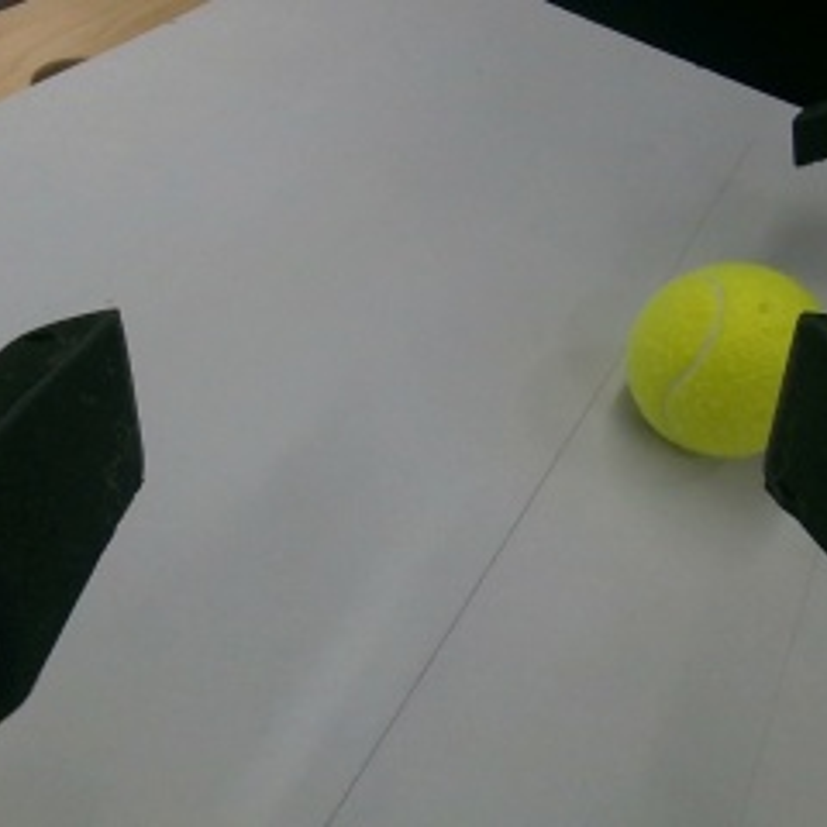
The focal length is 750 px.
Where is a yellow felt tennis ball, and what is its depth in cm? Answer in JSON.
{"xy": [711, 353], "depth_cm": 23.3}
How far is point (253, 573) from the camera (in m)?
0.223
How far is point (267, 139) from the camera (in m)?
0.355
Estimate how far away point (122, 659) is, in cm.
20.2
